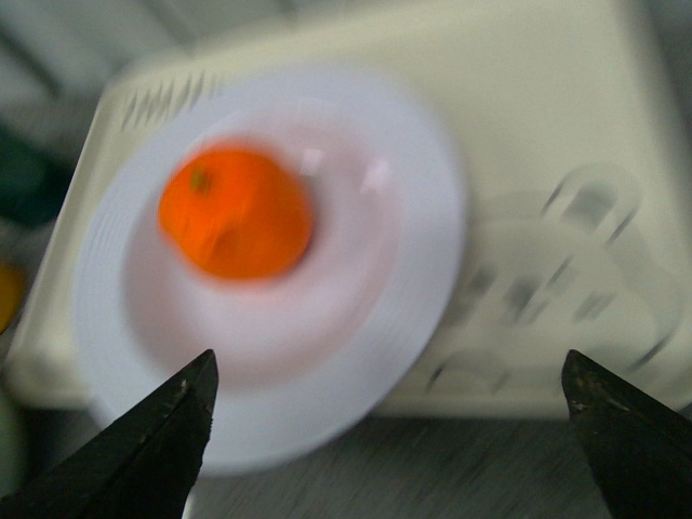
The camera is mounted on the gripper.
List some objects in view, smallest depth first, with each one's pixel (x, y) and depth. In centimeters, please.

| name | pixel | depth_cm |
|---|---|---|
| white plate | [303, 356] | 21.6 |
| yellow object | [12, 278] | 32.2 |

